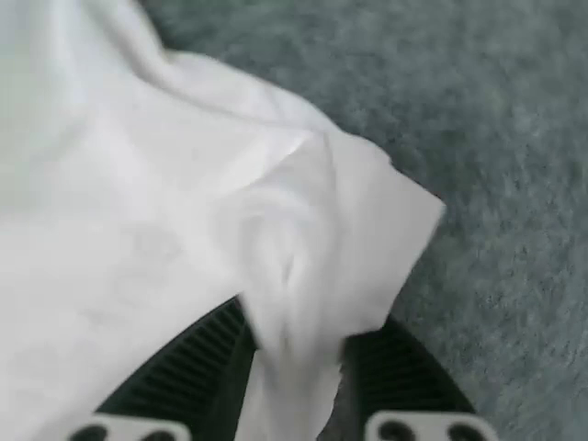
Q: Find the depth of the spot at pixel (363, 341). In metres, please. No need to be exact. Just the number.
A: 0.10
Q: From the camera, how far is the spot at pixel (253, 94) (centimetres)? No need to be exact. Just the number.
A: 12
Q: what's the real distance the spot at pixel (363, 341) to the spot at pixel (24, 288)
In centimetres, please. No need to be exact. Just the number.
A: 9
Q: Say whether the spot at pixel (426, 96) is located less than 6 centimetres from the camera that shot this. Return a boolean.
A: False
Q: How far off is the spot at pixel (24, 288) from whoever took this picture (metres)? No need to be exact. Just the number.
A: 0.12
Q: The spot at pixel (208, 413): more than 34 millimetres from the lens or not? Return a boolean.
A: True
